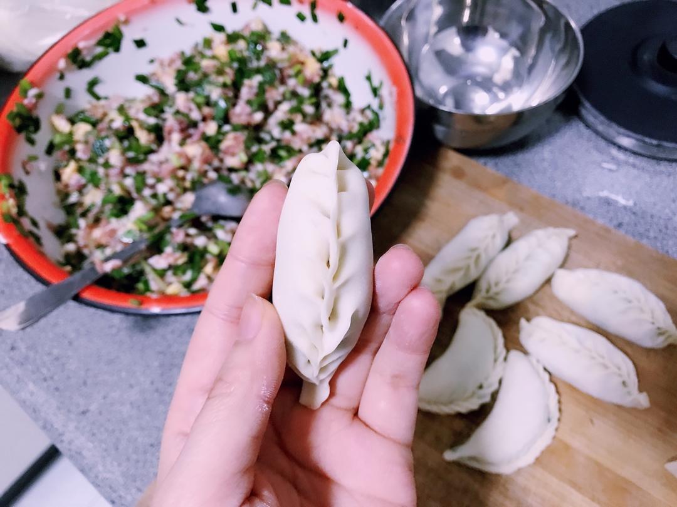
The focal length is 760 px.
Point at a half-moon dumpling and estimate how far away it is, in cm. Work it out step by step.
Location: (323, 267)
Edges: (315, 407), (331, 141)
Size in the image = √((331 - 315)² + (407 - 141)²) = 266 px
Real size ≈ 8.0 cm
Distance = focal length · real size / size in the image = 760 · 8.0 / 266 = 22.9 cm
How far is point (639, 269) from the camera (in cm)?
31.4
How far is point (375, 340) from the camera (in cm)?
26.2
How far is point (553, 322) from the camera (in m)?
0.30
